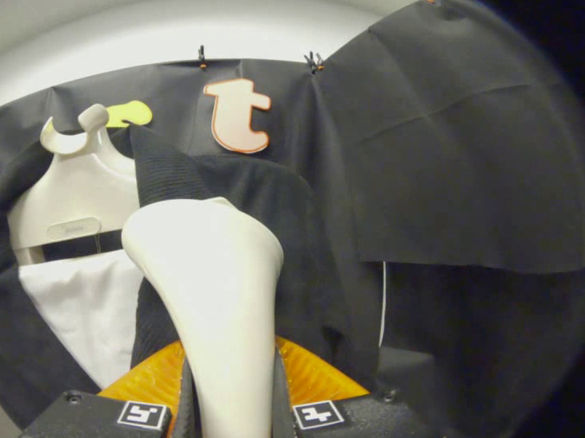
The cream garment steamer located at (210, 295) and the surface at (439, 315): which one is nearer to the camera? Answer: the cream garment steamer located at (210, 295)
How far is the surface at (72, 81) away from the cream garment steamer located at (210, 295)? Answer in cm. Answer: 85.2 cm
What's the z-distance of the surface at (370, 194) from the camera? Answer in cm. Answer: 65.7 cm
Please determine whether the surface at (222, 105) is closer to the camera than the surface at (409, 142). Answer yes or no. Answer: no
Need the farther of the surface at (427, 374) and the surface at (48, 215) from the camera. Answer: the surface at (427, 374)
Find the depth of the surface at (72, 81). Answer in cm. Answer: 43.6 cm
In three-dimensional space, how far apart are the surface at (409, 142) and the surface at (439, 315)? Answer in cm. Answer: 52.8 cm
